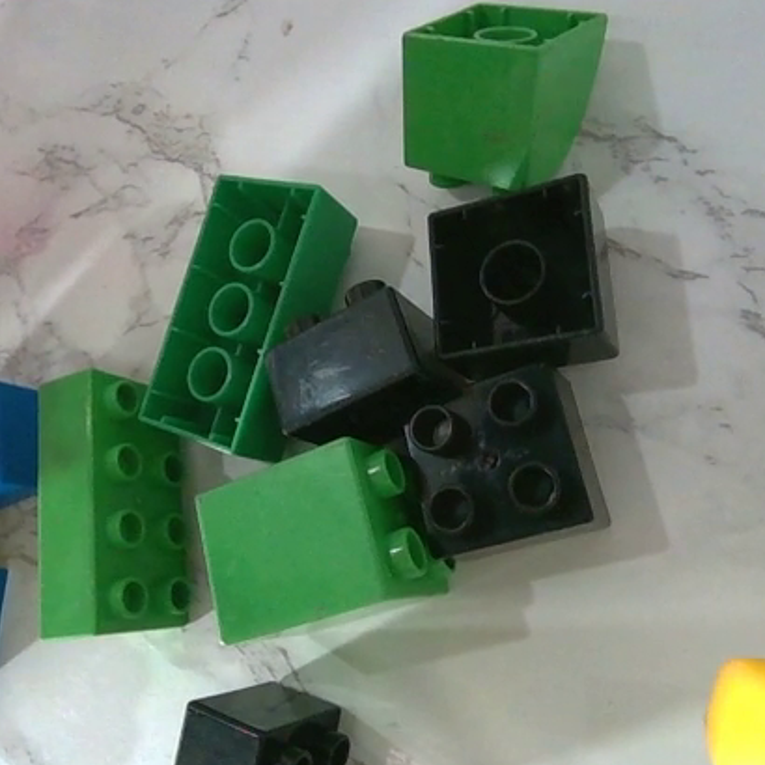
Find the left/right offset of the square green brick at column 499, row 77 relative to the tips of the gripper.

Right: 2.9 cm

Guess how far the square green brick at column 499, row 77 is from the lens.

14.2 cm

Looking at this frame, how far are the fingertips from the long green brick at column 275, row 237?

10.9 cm

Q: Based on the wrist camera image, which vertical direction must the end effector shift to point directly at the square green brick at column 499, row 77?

Up

